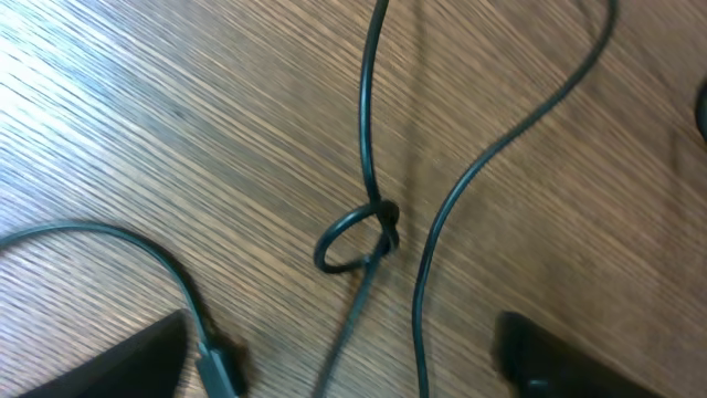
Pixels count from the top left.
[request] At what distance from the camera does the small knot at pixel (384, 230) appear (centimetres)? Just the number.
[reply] 12.9
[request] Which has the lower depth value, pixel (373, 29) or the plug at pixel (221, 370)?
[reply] plug at pixel (221, 370)
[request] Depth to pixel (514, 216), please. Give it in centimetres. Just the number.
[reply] 15.5
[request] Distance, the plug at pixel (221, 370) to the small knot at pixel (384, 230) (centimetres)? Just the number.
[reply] 7.4
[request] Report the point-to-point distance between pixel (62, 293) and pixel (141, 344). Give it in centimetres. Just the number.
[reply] 7.0
